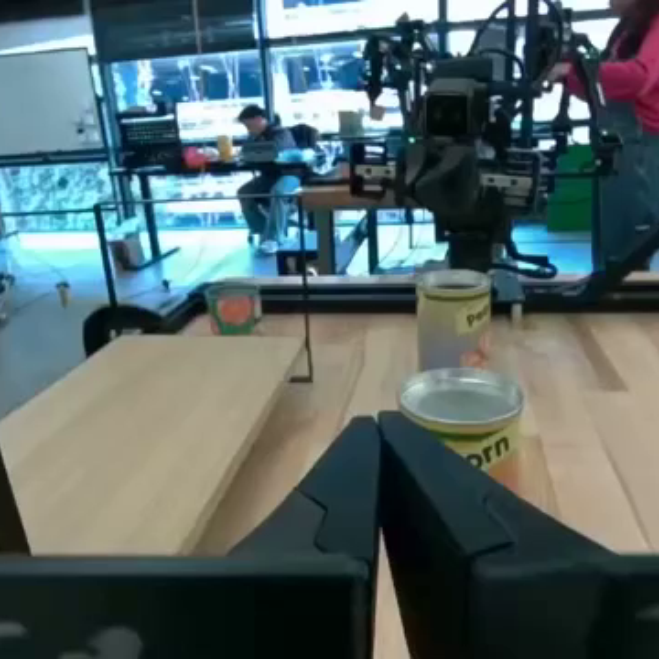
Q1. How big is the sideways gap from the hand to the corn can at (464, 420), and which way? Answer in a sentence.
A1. The left-right offset of the corn can at (464, 420) with respect to the end effector is 0.065 m to the right.

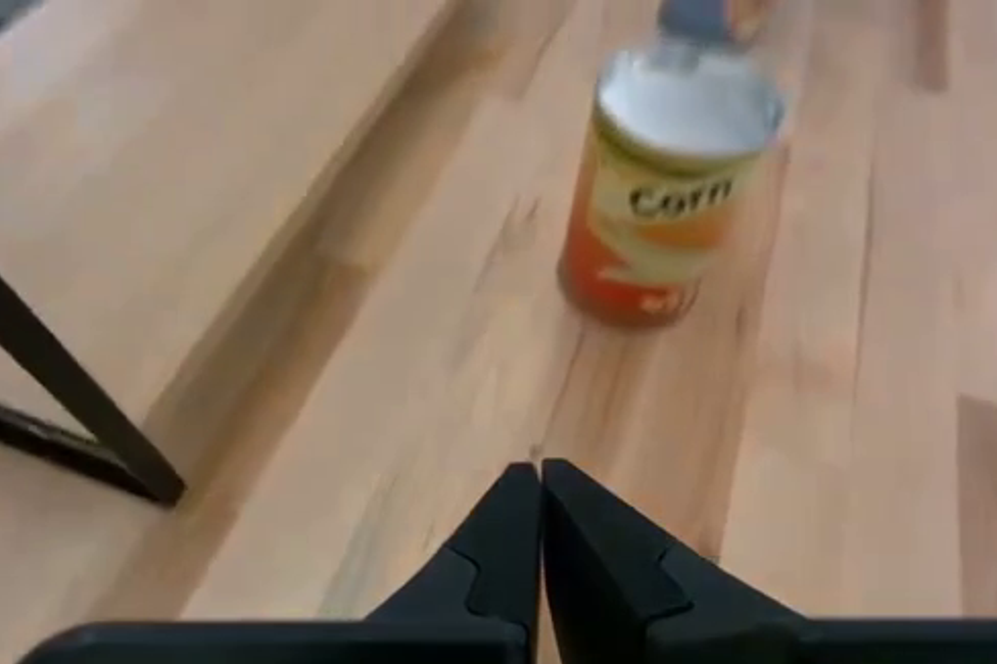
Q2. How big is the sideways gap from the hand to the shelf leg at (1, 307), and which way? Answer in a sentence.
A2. The left-right offset of the shelf leg at (1, 307) with respect to the end effector is 0.121 m to the left.

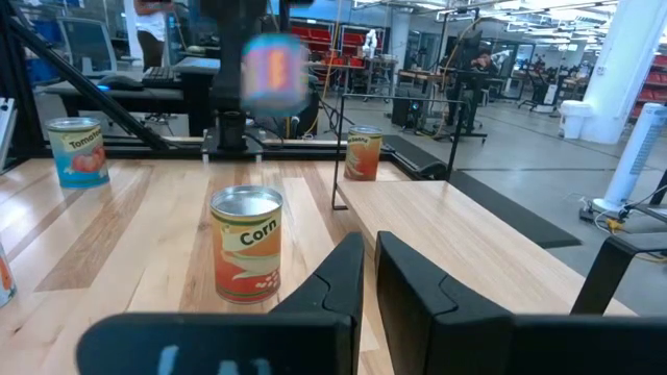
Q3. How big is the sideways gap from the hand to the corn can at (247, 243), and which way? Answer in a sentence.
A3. The left-right offset of the corn can at (247, 243) with respect to the end effector is 0.092 m to the left.

